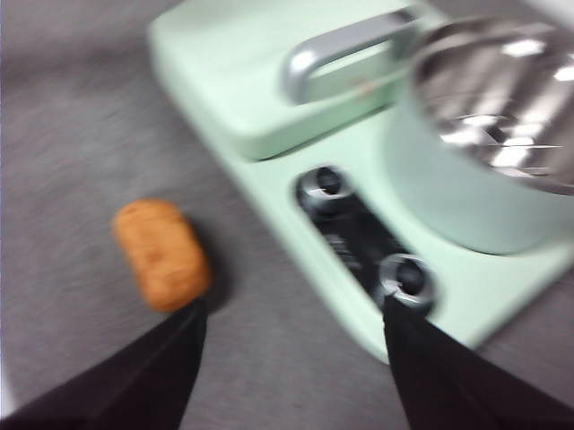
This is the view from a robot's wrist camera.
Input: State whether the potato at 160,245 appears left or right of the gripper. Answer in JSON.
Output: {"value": "left"}
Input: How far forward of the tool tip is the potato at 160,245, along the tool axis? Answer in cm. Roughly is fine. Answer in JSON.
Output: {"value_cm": 15}
